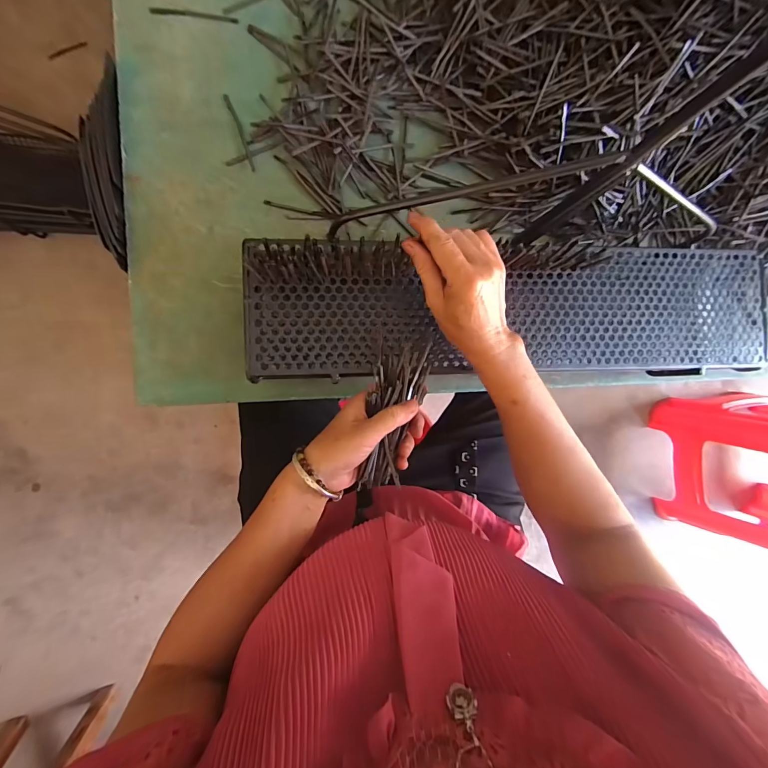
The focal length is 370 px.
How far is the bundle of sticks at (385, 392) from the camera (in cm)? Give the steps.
Endpoints: (409, 342), (371, 489)
Actual span ≈ 15.2 cm
Span in pixels = √((409 − 371)² + (489 − 342)²) = 152 px
Depth = focal length × actual span / span in pixels = 370 × 15.2 / 152 = 37.0 cm
